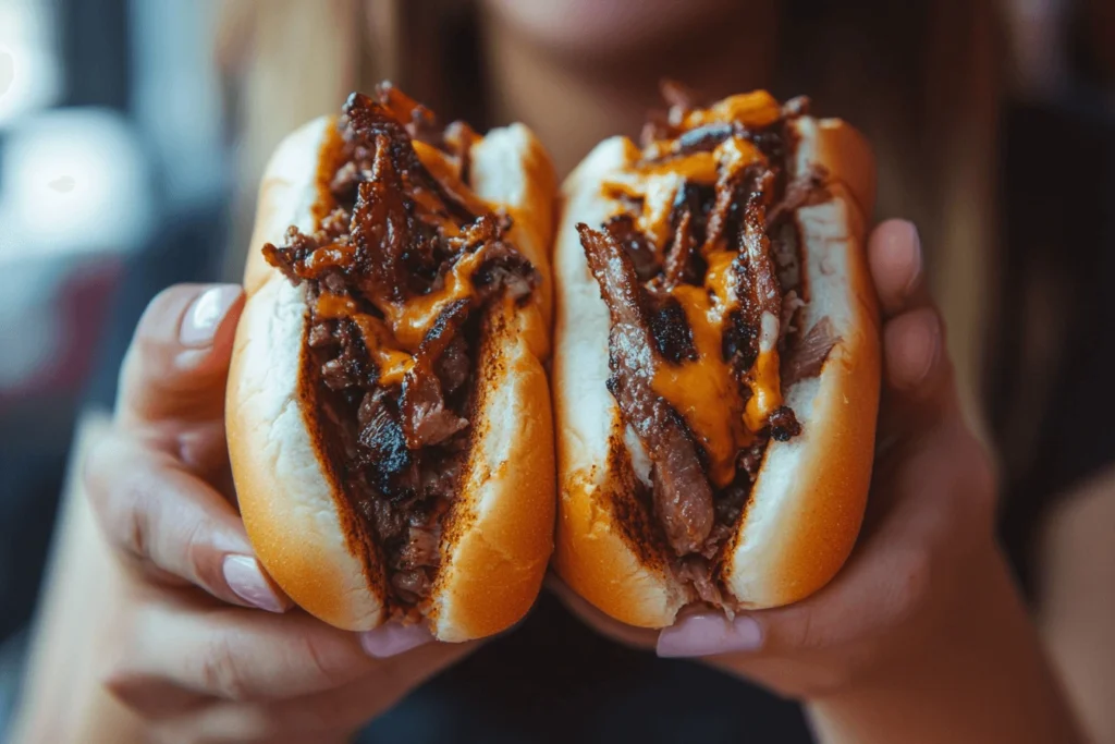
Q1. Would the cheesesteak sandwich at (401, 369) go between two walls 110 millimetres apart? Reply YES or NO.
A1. YES

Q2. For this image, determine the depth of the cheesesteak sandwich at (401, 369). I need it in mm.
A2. 254

